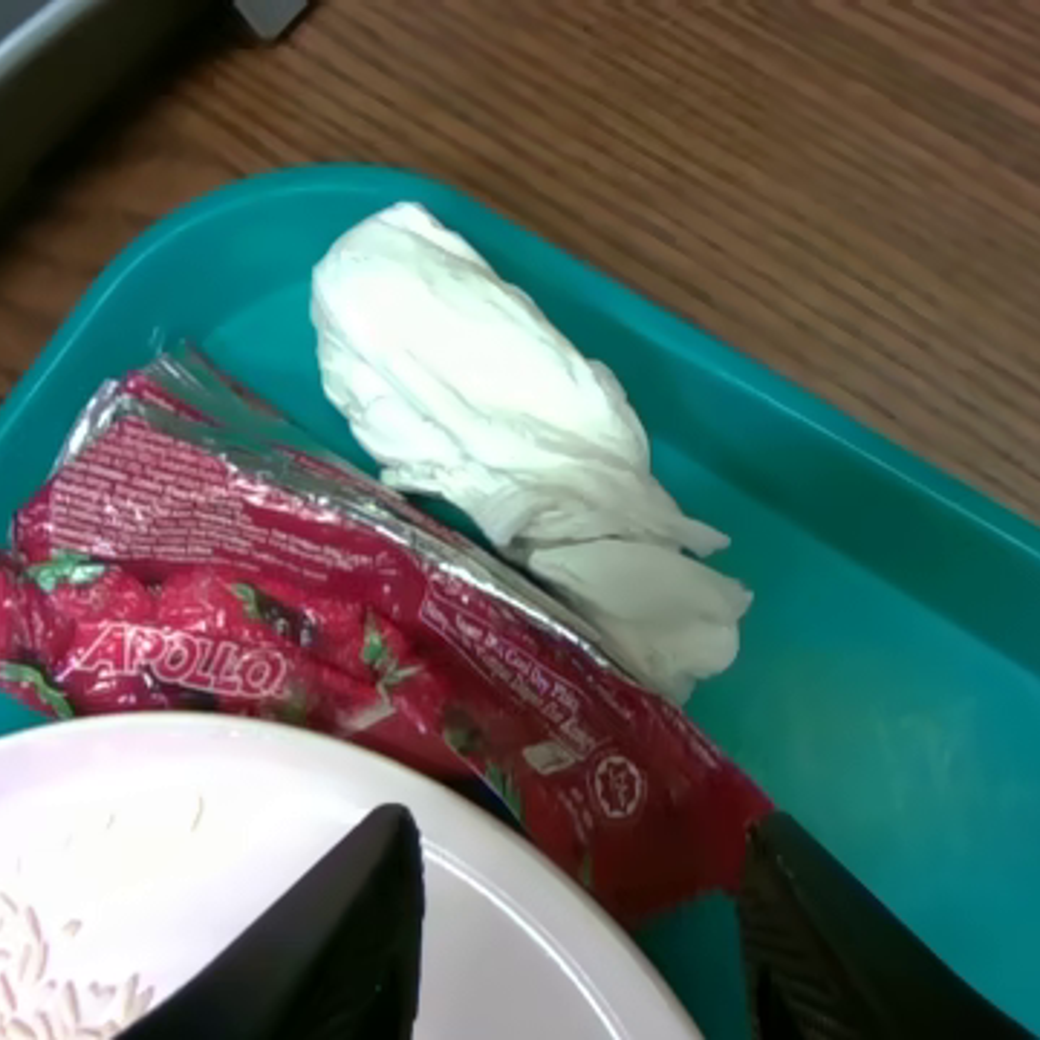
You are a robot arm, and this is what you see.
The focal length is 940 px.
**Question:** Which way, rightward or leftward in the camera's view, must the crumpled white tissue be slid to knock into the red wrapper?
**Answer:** Leftward

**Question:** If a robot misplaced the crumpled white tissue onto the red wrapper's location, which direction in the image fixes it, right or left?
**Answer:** Right

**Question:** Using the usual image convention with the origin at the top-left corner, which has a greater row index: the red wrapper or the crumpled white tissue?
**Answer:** The red wrapper

